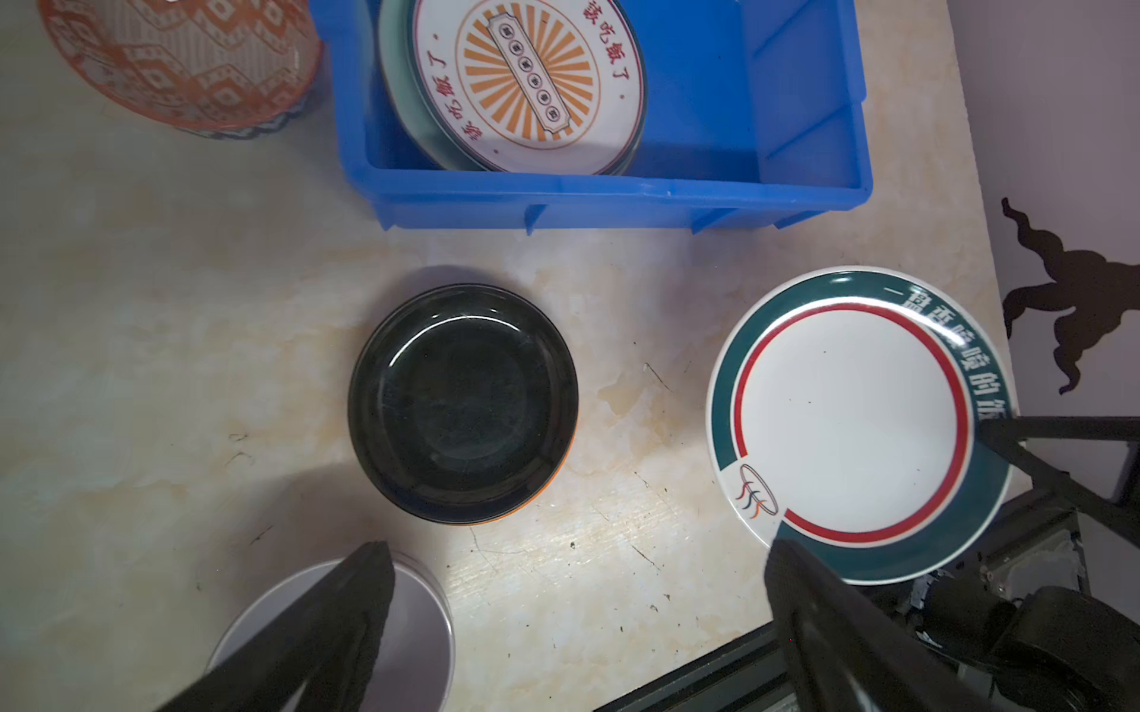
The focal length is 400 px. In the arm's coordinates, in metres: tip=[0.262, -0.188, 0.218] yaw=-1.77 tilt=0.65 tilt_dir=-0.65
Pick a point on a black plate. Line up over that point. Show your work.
Black plate: pixel (465, 379)
Going straight down, the gripper lands at: (481, 450)
Gap right in the picture ≈ -0.013 m
Gap up in the picture ≈ 0.047 m
Picture right, in the arm's axes = (cos(yaw), sin(yaw)) = (cos(-1.77), sin(-1.77)) = (-0.198, -0.980)
Picture up, in the arm's axes = (-sin(yaw), cos(yaw)) = (0.980, -0.198)
Move = gap right * picture right + gap up * picture up = -0.013 * (-0.198, -0.980) + 0.047 * (0.980, -0.198) = (0.049, 0.003) m
New position = tip + move = (0.262, -0.188) + (0.049, 0.003) = (0.311, -0.185) m
Distance to move = sqrt(0.049^2 + 0.003^2) = 0.049 m
Lined up before the move (within 0.02 m)? 0.049 >= 0.02, so no
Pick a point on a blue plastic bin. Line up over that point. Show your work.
Blue plastic bin: pixel (754, 142)
Going straight down, the gripper lands at: (481, 450)
Gap right in the picture ≈ 0.258 m
Gap up in the picture ≈ 0.265 m
Picture right, in the arm's axes = (cos(yaw), sin(yaw)) = (cos(-1.77), sin(-1.77)) = (-0.198, -0.980)
Picture up, in the arm's axes = (-sin(yaw), cos(yaw)) = (0.980, -0.198)
Move = gap right * picture right + gap up * picture up = 0.258 * (-0.198, -0.980) + 0.265 * (0.980, -0.198) = (0.209, -0.305) m
New position = tip + move = (0.262, -0.188) + (0.209, -0.305) = (0.471, -0.493) m
Distance to move = sqrt(0.209^2 + (-0.305)^2) = 0.370 m
Lined up before the move (within 0.02 m)? 0.370 >= 0.02, so no
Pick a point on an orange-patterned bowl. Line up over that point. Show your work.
Orange-patterned bowl: pixel (211, 65)
Going straight down, the gripper lands at: (481, 450)
Gap right in the picture ≈ -0.169 m
Gap up in the picture ≈ 0.228 m
Picture right, in the arm's axes = (cos(yaw), sin(yaw)) = (cos(-1.77), sin(-1.77)) = (-0.198, -0.980)
Picture up, in the arm's axes = (-sin(yaw), cos(yaw)) = (0.980, -0.198)
Move = gap right * picture right + gap up * picture up = -0.169 * (-0.198, -0.980) + 0.228 * (0.980, -0.198) = (0.257, 0.120) m
New position = tip + move = (0.262, -0.188) + (0.257, 0.120) = (0.519, -0.068) m
Distance to move = sqrt(0.257^2 + 0.120^2) = 0.284 m
Lined up before the move (within 0.02 m)? 0.284 >= 0.02, so no
